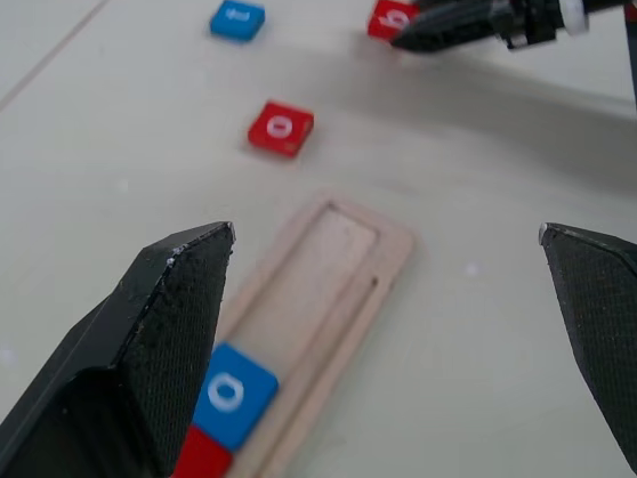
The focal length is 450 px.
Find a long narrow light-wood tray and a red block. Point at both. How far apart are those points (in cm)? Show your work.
Long narrow light-wood tray: at (299, 317), depth ~ 19.5 cm
Red block: at (282, 127), depth ~ 24.6 cm
Difference in the image plane ~ 9.3 cm
Depth difference = 24.6 - 19.5 = 5.1 cm
Straight-line distance = sqrt(difference in the image plane**2 + depth difference**2) = sqrt(9.3**2 + 5.1**2) = 10.6 cm
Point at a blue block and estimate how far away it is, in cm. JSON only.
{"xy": [239, 389], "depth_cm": 17.4}
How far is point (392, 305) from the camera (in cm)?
20.3
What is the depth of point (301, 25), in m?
0.30
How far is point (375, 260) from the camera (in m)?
0.21
